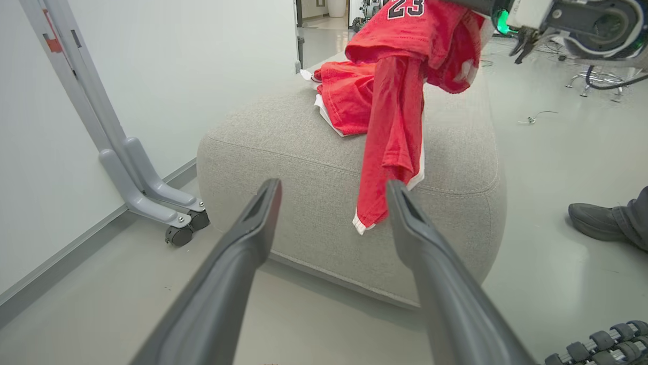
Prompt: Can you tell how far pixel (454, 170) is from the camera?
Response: 365 millimeters

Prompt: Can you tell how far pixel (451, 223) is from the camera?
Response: 352 millimeters

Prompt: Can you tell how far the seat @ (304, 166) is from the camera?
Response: 408 millimeters

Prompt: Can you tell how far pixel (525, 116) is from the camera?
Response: 1260 millimeters

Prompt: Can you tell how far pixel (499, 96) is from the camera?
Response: 1479 millimeters

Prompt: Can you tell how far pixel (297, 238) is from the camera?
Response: 468 millimeters

